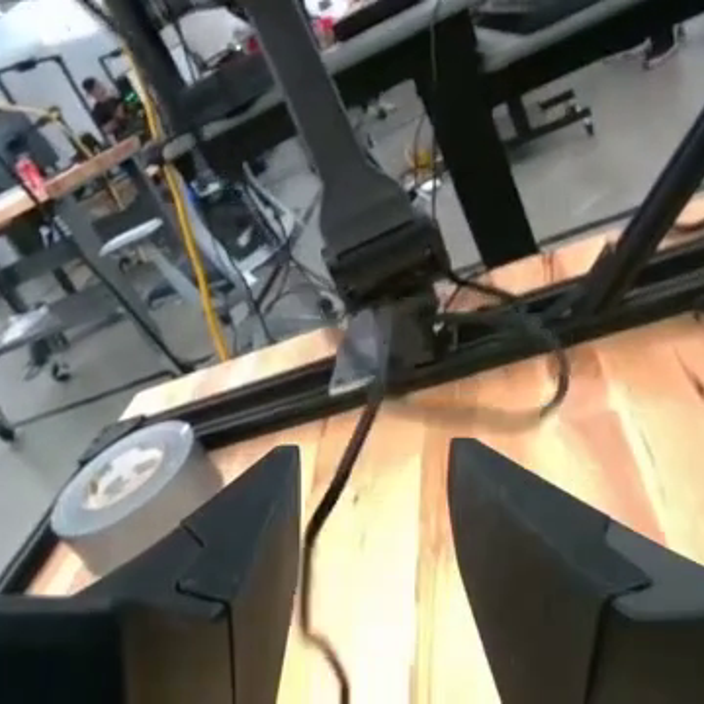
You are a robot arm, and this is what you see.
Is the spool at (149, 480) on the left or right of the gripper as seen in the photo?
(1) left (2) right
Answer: 1
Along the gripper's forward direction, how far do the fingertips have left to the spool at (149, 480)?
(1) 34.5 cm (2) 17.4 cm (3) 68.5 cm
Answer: 1
